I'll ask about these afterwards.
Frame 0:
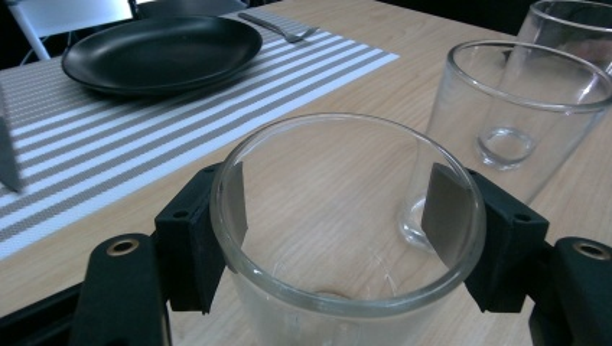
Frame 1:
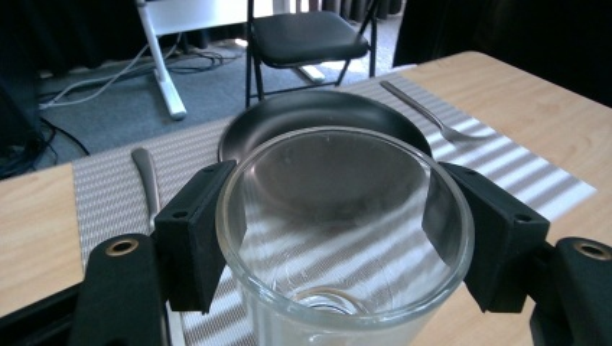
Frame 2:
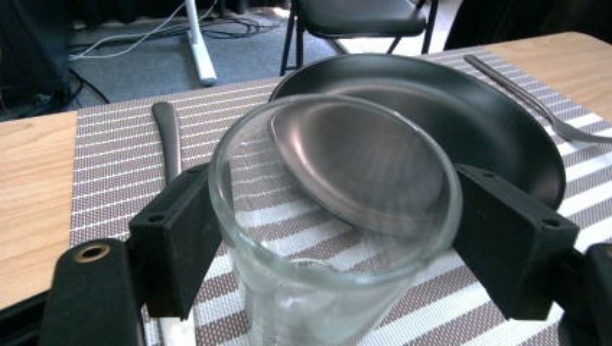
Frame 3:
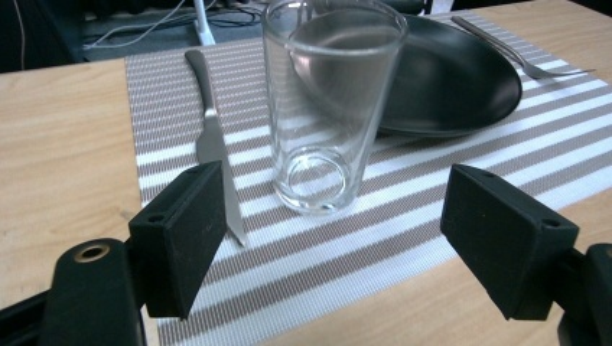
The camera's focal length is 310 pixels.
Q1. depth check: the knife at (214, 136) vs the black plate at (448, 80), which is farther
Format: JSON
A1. {"estimate": "black plate"}

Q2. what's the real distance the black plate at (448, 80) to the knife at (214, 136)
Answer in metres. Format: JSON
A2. {"estimate_m": 0.223}

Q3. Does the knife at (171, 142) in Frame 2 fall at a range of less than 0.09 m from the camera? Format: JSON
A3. {"estimate": false}

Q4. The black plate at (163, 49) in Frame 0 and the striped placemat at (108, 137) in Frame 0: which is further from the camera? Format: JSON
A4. {"estimate": "black plate"}

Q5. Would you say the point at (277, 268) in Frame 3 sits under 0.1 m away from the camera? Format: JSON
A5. {"estimate": false}

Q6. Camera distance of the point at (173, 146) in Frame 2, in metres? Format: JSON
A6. {"estimate_m": 0.227}

